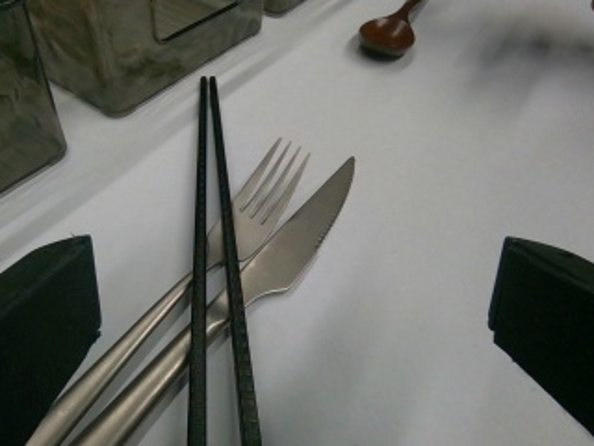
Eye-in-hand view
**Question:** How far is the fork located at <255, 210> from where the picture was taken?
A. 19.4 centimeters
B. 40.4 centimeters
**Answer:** A

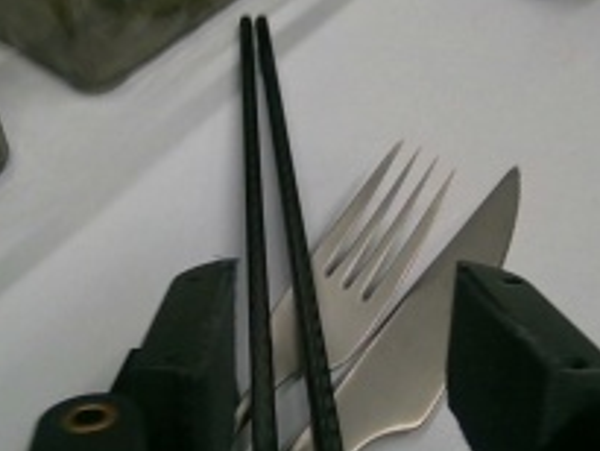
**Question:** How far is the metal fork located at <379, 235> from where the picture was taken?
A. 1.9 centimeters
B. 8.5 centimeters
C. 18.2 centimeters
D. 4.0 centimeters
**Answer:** C

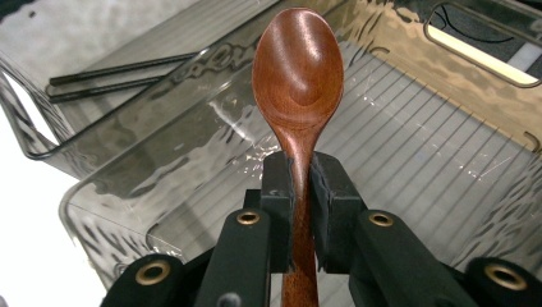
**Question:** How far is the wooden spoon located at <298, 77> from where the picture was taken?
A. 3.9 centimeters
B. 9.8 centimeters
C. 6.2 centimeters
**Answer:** B

